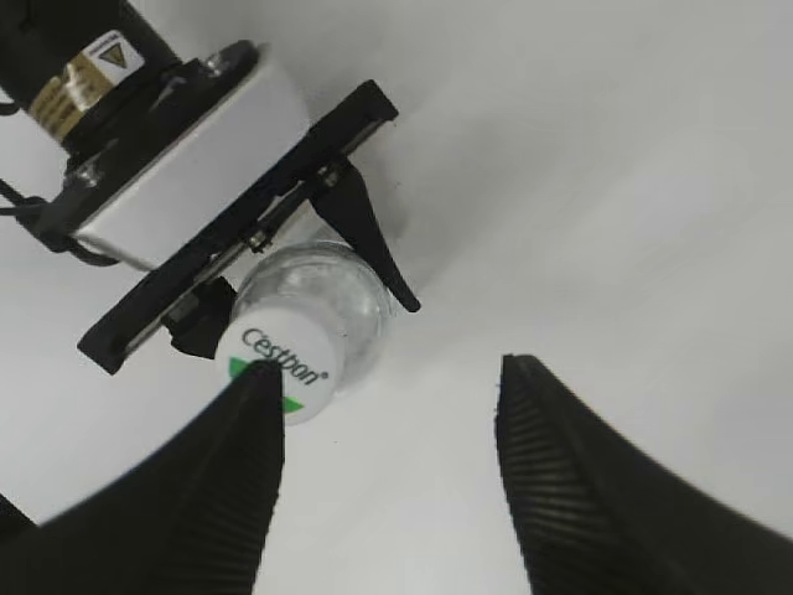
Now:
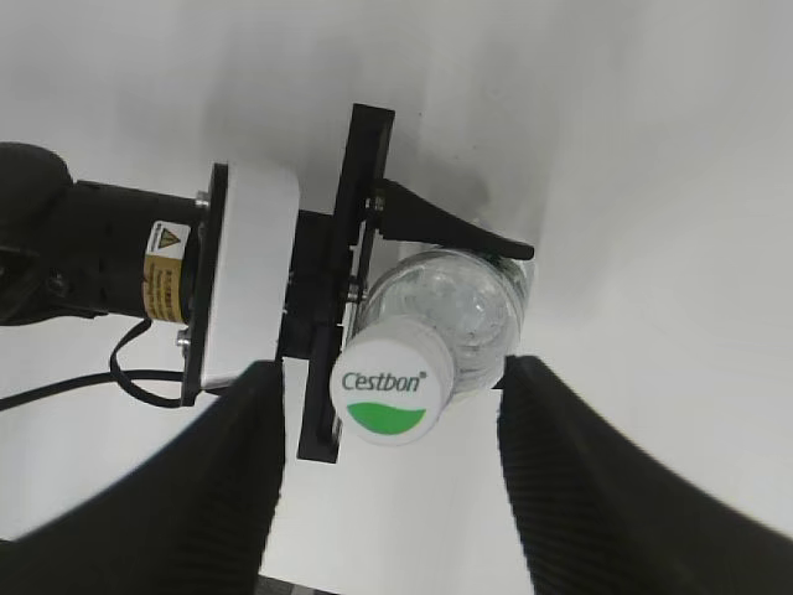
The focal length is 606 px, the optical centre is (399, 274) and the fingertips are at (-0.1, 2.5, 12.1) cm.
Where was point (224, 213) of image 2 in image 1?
[229, 96]
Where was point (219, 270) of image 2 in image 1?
[182, 144]
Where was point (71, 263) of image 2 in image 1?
out of view
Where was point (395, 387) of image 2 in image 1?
[291, 369]
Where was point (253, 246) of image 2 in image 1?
[232, 145]
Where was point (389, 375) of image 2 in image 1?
[293, 356]
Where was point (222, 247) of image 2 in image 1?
[203, 124]
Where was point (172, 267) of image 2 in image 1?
[99, 86]
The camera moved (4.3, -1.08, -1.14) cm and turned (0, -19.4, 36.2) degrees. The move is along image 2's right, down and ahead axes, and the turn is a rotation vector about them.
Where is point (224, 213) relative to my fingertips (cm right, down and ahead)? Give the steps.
Same point in image 1: (229, 96)
Lens distortion: small
Corrected for the turn = (229, 96) rotated by (0, 19.4, -36.2) degrees = (358, 173)
Disparity in x = 358 - 224 = 134 px
Pixels from centre = 358 - 399 = -41 px
Depth = (focal length × move right - pixels from centre × move ahead) / disparity = (606 × 4.3 - (-41) × (-1.14)) / 134 = (2605.8 - 46.74) / 134 = 2559.06 / 134 = 19.1 cm
Right of the camera = (x - centre x) × depth / focal length = (224 - 399) × 19.1 / 606 = -5.5 cm
Down from the camera = (y - centre y) × depth / focal length = (213 - 274) × 19.1 / 606 = -1.9 cm
From the fingertips = (right, down, depth) - fingertips = (-5.5, -1.9, 19.1) - (-0.1, 2.5, 12.1) = (-5.4, -4.4, 7.0) cm
Between the fingers? no
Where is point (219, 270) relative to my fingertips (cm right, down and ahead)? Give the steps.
Same point in image 1: (182, 144)
Lens distortion: small
Corrected for the turn = (182, 144) rotated by (0, 19.4, -36.2) degrees = (352, 235)
Disparity in x = 352 - 219 = 133 px
Pixels from centre = 352 - 399 = -47 px
Depth = (focal length × move right - pixels from centre × move ahead) / disparity = (606 × 4.3 - (-47) × (-1.14)) / 133 = (2605.8 - 53.58) / 133 = 2552.22 / 133 = 19.2 cm
Right of the camera = (x - centre x) × depth / focal length = (219 - 399) × 19.2 / 606 = -5.7 cm
Down from the camera = (y - centre y) × depth / focal length = (270 - 274) × 19.2 / 606 = -0.1 cm
From the fingertips = (right, down, depth) - fingertips = (-5.7, -0.1, 19.2) - (-0.1, 2.5, 12.1) = (-5.6, -2.6, 7.1) cm
Between the fingers? no
